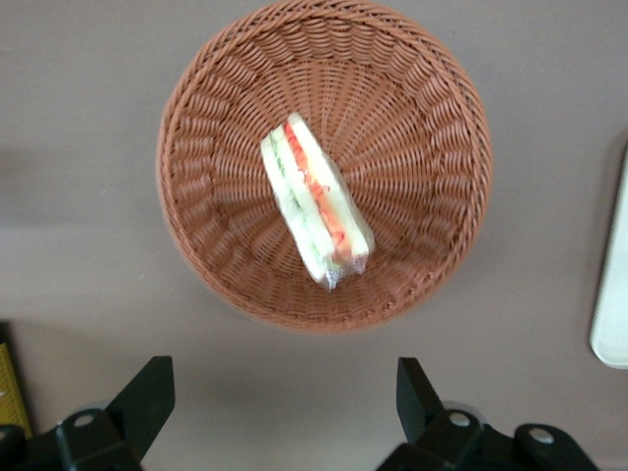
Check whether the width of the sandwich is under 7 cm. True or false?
True.

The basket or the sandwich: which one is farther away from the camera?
The basket.

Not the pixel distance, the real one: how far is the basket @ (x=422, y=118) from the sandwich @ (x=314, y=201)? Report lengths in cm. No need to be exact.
15 cm.

